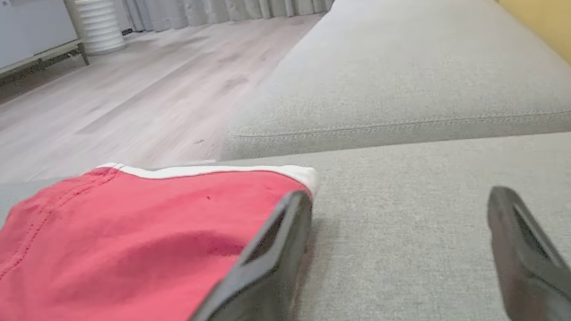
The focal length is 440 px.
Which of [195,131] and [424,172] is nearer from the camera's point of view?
[424,172]

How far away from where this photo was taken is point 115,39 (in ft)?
10.92

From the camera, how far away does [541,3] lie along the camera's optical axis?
867 millimetres

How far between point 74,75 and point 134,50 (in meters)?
0.52

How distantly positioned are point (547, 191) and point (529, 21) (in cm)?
87.5

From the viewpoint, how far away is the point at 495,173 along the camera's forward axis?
0.33 meters

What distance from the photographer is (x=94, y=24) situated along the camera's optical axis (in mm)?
3210

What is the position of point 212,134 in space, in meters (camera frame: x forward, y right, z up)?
(1.584, -0.233, 0.088)

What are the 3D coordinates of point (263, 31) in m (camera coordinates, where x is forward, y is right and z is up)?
(3.174, -0.142, 0.883)

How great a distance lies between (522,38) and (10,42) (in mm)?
2526

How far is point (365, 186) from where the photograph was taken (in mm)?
349

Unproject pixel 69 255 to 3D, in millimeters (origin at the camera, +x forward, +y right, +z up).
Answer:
(252, -106, -48)

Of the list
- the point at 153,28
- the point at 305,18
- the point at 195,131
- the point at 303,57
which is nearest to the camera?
the point at 303,57

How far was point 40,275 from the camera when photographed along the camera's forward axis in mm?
247

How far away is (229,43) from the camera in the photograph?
2.99 metres

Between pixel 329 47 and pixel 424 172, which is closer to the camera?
pixel 424 172

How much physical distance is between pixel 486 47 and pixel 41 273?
26.99 inches

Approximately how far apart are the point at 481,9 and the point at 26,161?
1538 millimetres

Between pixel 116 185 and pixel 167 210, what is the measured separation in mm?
47

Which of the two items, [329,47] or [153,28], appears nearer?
[329,47]

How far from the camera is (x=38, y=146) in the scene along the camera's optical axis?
1.82m

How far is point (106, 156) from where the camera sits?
1.60 m

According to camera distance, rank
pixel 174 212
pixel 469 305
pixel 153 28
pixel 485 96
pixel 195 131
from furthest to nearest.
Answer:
pixel 153 28 > pixel 195 131 > pixel 485 96 > pixel 174 212 > pixel 469 305
